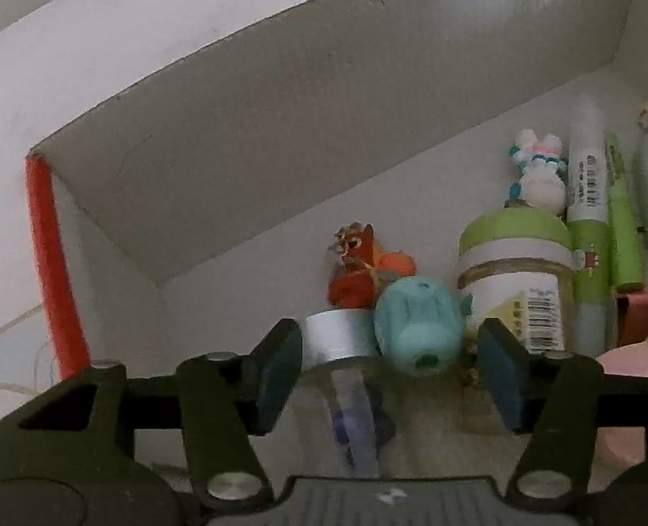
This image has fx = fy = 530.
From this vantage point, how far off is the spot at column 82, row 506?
0.06 m
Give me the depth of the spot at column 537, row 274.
0.18 m
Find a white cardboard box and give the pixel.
column 361, row 102
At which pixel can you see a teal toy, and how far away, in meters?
column 418, row 331, 0.15 m
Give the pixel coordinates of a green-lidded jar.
column 516, row 257
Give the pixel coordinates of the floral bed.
not in view
